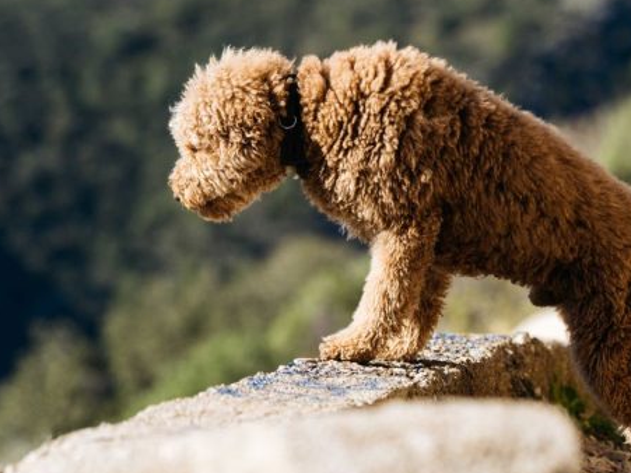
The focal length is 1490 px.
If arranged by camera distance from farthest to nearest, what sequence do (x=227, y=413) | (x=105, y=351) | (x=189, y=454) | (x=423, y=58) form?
(x=105, y=351)
(x=423, y=58)
(x=227, y=413)
(x=189, y=454)

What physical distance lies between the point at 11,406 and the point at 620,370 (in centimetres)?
3840

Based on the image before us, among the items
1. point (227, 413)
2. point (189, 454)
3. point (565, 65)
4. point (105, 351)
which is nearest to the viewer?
point (189, 454)

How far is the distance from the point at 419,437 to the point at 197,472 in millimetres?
534

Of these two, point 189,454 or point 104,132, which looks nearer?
point 189,454

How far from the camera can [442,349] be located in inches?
259

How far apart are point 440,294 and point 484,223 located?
486 mm

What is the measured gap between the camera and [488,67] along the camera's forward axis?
6383 cm

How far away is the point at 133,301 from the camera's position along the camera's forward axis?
197ft

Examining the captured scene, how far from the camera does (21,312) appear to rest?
68.0 meters

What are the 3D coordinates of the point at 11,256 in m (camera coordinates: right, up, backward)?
(-13.94, -0.93, -68.14)

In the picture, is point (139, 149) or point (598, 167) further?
point (139, 149)

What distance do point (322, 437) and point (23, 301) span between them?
65696 mm

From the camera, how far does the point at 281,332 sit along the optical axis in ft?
97.8

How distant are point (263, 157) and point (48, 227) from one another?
63.5 metres

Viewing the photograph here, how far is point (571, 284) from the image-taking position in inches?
226

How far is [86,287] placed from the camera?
65.4 meters

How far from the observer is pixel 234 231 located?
63.0 meters

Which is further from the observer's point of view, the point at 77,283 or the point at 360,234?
the point at 77,283

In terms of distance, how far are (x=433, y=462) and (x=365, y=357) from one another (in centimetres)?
251

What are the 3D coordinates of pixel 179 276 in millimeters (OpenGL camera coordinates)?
(-5423, -1592, -59437)

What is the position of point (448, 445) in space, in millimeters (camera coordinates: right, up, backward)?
(296, -466, -3334)

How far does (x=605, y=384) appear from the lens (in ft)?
18.9
